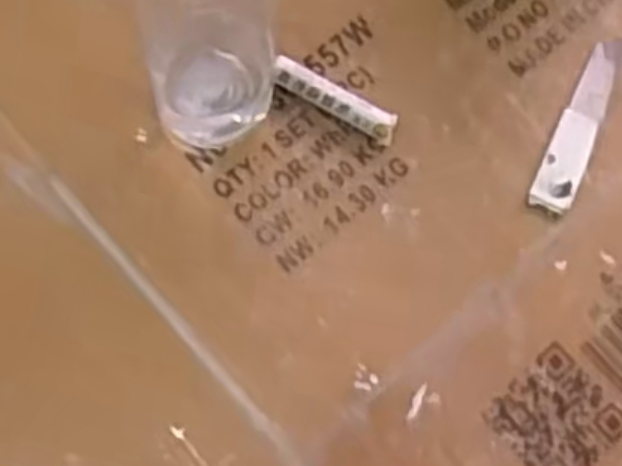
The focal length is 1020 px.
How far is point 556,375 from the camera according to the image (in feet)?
1.520

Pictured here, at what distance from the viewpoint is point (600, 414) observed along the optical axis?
0.460 m

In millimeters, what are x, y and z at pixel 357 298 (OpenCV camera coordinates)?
(21, 30, 468)

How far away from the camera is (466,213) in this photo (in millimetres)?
478

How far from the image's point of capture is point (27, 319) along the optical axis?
452 mm

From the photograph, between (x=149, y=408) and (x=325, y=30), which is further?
(x=325, y=30)

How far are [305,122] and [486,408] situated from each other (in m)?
0.156

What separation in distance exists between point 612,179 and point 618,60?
5.9cm

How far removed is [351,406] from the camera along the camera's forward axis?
0.454 metres

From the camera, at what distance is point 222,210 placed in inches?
18.58

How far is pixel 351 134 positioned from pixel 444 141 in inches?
1.73

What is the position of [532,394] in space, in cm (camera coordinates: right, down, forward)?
(9.9, 7.2, 46.0)

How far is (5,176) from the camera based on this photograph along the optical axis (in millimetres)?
468

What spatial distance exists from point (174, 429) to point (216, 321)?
0.167 ft

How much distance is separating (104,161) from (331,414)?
156 mm

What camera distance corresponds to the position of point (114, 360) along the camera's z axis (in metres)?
0.451

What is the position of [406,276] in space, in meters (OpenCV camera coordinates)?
(0.044, 0.020, 0.471)

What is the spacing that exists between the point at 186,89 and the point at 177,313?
10.2 centimetres
